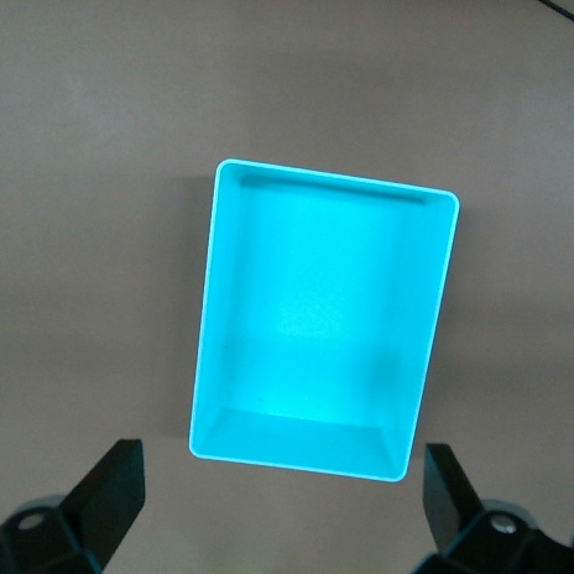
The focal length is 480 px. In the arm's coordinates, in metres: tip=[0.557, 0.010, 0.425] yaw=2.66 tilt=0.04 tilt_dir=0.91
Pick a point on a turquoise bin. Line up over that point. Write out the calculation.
Turquoise bin: pixel (329, 264)
Spot straight below the gripper: (310, 273)
Offset right in the image ≈ 0.024 m
Offset up in the image ≈ 0.011 m
Image right, in the arm's axes = (cos(yaw), sin(yaw)) = (cos(2.66), sin(2.66)) = (-0.886, 0.463)
Image up, in the arm's axes = (-sin(yaw), cos(yaw)) = (-0.463, -0.886)
Move = offset right × image right + offset up × image up = 0.024 × (-0.886, 0.463) + 0.011 × (-0.463, -0.886) = (-0.026, 0.001) m
Target = tip + move = (0.557, 0.010) + (-0.026, 0.001) = (0.531, 0.011) m
Length of the move = √((-0.026)² + 0.001²) = 0.026 m
Lined up before the move (within 0.02 m)? 0.026 ≥ 0.02, so no
